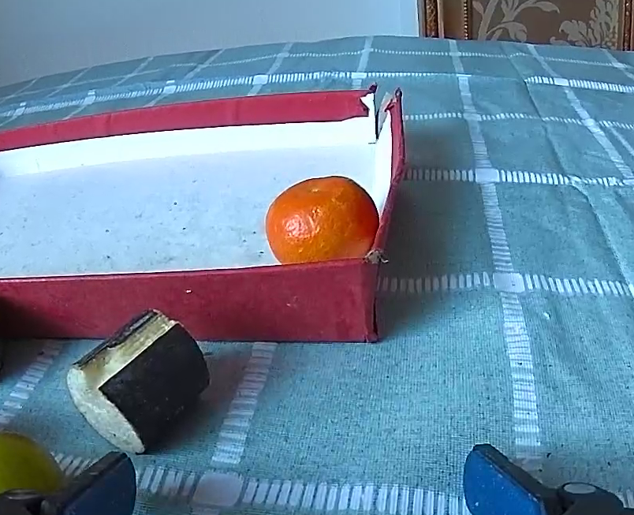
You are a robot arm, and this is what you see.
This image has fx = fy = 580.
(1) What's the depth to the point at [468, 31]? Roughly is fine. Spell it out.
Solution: eighty-four centimetres
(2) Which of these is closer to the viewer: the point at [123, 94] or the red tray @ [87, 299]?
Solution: the red tray @ [87, 299]
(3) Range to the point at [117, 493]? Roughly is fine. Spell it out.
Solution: eleven centimetres
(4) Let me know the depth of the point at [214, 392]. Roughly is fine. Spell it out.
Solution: nineteen centimetres
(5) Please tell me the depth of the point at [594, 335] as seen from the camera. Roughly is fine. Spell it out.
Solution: twenty centimetres
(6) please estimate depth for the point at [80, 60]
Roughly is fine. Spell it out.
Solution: eighty-seven centimetres
